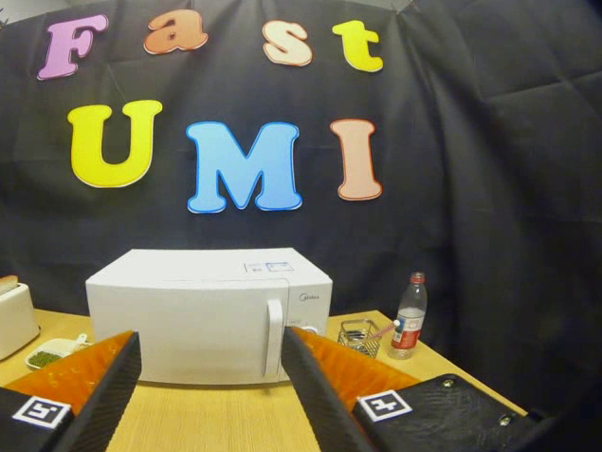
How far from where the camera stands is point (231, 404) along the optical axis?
42.5 cm

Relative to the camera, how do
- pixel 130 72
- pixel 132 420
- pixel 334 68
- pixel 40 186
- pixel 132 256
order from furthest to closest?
pixel 334 68, pixel 130 72, pixel 40 186, pixel 132 256, pixel 132 420

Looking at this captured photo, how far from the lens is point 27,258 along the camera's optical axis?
2.239 ft

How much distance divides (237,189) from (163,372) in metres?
0.627

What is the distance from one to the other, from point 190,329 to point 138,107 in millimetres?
781

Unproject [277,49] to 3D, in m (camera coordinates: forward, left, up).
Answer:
(0.912, 0.037, 0.688)

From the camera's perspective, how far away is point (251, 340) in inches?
18.14

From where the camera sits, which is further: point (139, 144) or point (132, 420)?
point (139, 144)

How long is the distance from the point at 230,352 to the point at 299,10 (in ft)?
4.165

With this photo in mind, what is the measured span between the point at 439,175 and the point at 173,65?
97.2cm

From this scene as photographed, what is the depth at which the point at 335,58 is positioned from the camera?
0.963m

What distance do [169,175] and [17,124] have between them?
0.592 m

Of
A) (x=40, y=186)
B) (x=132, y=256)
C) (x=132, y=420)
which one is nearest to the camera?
(x=132, y=420)

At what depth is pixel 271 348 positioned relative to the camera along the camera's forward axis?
463 millimetres

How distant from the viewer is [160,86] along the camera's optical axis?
2.689 feet

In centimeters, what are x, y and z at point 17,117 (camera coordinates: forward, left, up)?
(64.0, 90.2, 42.0)

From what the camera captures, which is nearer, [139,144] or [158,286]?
[158,286]

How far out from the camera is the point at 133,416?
0.344 metres

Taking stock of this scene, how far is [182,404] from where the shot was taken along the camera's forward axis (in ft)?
1.320

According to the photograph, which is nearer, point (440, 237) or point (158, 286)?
point (158, 286)

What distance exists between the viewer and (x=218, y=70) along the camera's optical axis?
864 mm

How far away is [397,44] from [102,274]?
1.275 metres

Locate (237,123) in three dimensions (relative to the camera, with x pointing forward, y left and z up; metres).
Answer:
(0.890, 0.182, 0.358)
